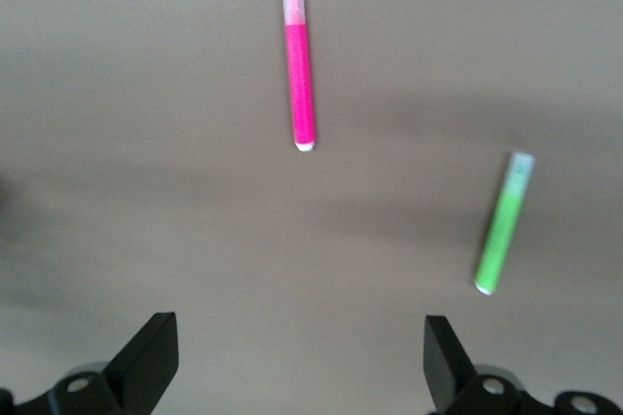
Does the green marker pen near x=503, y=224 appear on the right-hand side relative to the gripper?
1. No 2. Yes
2
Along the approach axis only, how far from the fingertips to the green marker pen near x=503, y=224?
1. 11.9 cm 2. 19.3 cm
2
